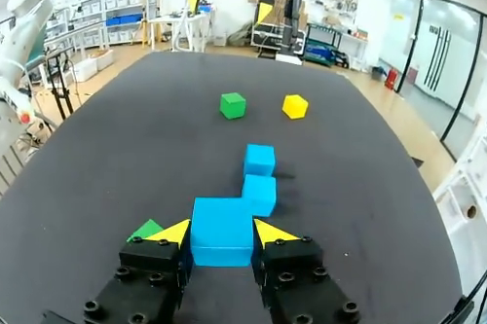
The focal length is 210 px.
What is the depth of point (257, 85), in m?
0.44
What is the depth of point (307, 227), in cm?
18.9
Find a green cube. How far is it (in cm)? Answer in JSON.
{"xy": [233, 103], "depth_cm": 31.4}
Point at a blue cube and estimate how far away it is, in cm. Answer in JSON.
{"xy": [260, 162], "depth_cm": 21.8}
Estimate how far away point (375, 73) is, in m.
3.57
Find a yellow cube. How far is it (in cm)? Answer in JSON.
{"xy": [295, 106], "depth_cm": 33.4}
